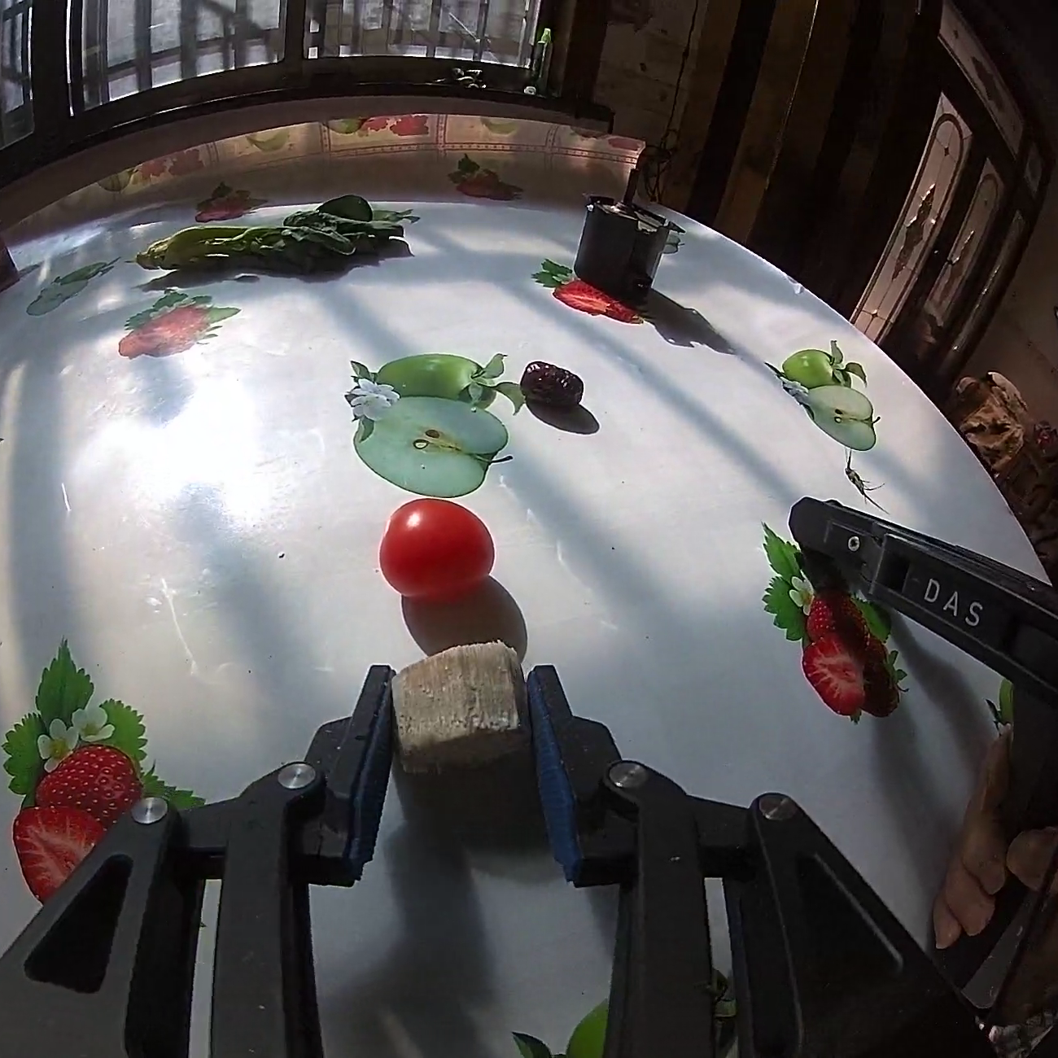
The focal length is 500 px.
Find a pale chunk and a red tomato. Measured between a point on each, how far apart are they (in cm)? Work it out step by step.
Pale chunk: at (460, 714), depth ≈ 10.0 cm
Red tomato: at (435, 549), depth ≈ 13.4 cm
Difference across the image ≈ 3.5 cm
Depth difference = 13.4 - 10.0 = 3.4 cm
Total distance = √(difference across the image² + depth difference²) = √(3.5² + 3.4²) = 4.9 cm
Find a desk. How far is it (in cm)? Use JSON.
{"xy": [220, 530], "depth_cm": 15.5}
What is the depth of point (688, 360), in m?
0.257
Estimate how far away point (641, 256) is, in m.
0.274
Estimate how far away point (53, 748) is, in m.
0.103
